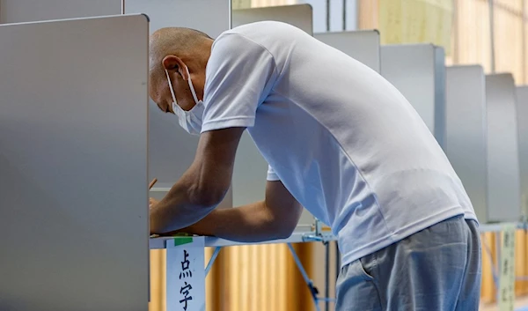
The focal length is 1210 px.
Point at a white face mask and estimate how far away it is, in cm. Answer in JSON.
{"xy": [191, 114], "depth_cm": 291.0}
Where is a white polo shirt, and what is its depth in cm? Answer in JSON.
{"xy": [331, 135], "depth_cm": 260.7}
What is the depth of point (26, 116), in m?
2.660
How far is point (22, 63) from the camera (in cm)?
267.7
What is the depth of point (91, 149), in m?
2.603
